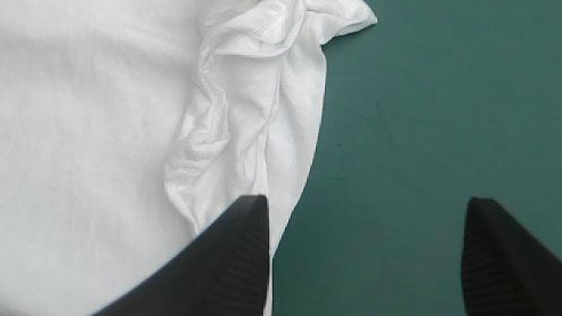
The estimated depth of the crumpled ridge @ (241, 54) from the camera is 32.0 cm.
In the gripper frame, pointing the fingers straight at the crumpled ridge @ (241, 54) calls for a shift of 7.0 cm to the left and 2.2 cm down.
